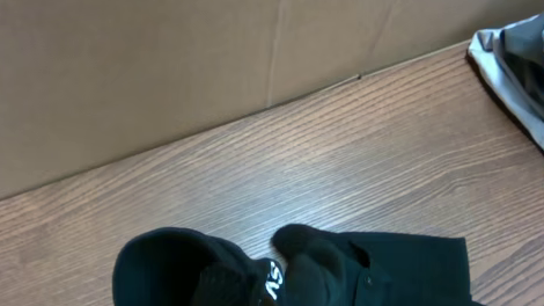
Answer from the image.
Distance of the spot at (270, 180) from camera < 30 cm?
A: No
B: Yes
A: No
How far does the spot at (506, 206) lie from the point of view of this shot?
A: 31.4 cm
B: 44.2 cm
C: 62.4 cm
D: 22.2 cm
B: 44.2 cm
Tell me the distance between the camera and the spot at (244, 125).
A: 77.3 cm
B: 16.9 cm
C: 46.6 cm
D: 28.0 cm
C: 46.6 cm
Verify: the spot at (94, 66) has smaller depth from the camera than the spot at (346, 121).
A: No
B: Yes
B: Yes
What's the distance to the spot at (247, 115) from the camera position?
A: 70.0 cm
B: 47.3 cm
B: 47.3 cm
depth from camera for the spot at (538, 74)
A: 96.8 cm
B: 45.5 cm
B: 45.5 cm
